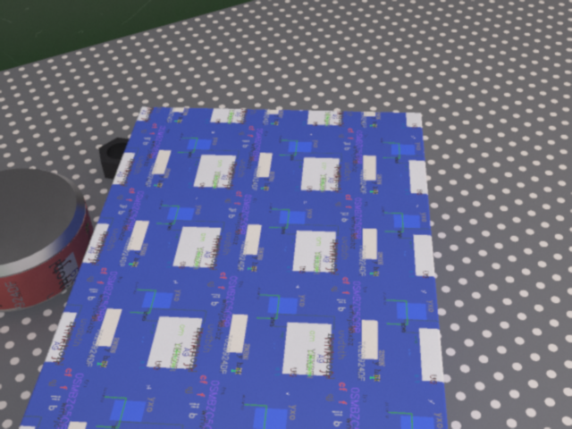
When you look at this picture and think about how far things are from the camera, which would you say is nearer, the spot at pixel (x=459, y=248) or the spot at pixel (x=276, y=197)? the spot at pixel (x=276, y=197)
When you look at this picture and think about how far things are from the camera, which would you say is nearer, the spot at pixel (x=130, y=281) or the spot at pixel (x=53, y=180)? the spot at pixel (x=130, y=281)
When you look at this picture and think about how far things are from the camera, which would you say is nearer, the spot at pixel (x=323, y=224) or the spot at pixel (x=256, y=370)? the spot at pixel (x=256, y=370)
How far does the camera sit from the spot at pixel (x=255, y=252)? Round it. around 33 centimetres
